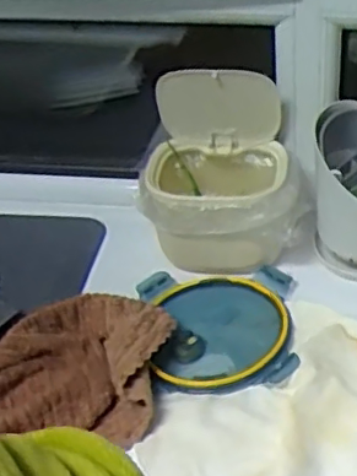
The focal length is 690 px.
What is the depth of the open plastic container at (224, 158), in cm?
79.7
